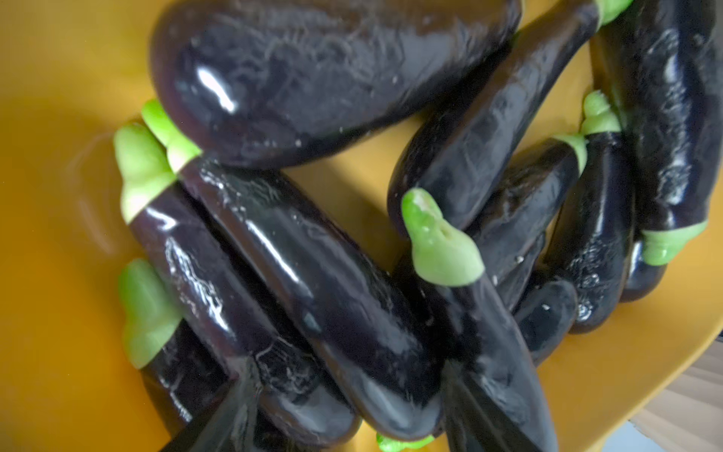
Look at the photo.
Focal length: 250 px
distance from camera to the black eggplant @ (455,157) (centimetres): 10.4
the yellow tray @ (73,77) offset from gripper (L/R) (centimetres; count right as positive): -9.7
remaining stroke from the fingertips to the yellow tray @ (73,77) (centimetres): 3.6
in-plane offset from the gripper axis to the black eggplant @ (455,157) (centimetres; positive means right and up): 4.2, 6.6
